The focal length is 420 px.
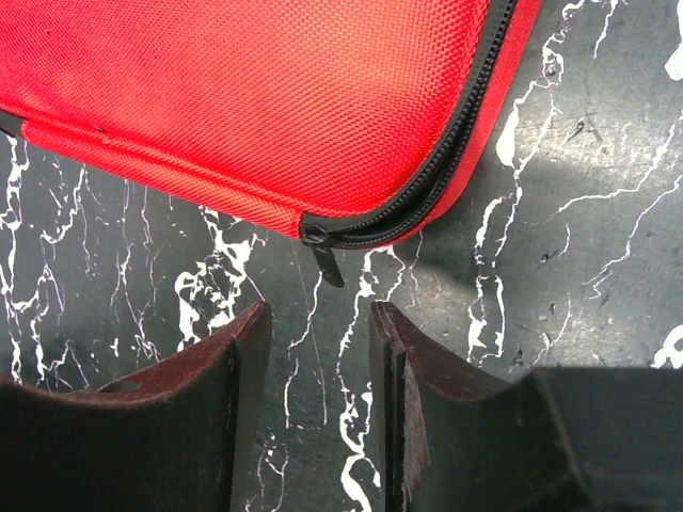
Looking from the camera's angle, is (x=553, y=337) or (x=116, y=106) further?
(x=553, y=337)

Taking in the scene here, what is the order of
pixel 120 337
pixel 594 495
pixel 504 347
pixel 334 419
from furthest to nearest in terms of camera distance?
pixel 120 337
pixel 334 419
pixel 504 347
pixel 594 495

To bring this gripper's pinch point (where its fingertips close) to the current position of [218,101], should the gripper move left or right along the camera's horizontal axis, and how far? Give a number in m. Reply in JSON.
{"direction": "left", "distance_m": 0.037}

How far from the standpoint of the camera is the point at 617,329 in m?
0.201

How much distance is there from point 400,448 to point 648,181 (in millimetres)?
177

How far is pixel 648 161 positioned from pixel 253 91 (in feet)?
0.563

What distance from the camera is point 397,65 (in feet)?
0.423

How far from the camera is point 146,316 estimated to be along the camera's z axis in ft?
1.042

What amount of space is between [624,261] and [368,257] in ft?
0.414

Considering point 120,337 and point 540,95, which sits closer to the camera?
point 540,95

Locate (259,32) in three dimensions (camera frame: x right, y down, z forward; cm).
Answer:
(-2.8, -7.8, 14.2)

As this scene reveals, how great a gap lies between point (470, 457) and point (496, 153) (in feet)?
0.602

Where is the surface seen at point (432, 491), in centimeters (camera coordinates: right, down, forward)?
(1.5, 3.7, 6.7)

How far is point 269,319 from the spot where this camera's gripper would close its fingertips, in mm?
20

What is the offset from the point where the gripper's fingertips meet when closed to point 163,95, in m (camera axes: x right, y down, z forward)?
(-0.061, -0.081, 0.013)

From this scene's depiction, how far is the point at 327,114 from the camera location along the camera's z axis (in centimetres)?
14.0

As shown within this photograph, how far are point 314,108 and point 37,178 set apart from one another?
1.000 ft

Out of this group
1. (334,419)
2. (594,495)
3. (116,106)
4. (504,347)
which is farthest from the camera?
(334,419)

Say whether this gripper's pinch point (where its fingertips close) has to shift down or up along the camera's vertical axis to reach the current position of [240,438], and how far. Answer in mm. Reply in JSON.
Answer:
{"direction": "down", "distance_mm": 28}

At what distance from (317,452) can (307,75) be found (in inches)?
9.43

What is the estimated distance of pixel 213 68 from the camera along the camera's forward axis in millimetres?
152

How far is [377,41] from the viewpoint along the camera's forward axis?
0.425 ft

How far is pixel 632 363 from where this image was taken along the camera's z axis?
0.201m

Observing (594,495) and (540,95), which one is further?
(540,95)

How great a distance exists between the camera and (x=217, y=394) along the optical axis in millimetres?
84

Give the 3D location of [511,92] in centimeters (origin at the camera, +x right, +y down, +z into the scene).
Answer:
(8.0, -8.0, 19.8)

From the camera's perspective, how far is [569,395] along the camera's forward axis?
0.105 feet
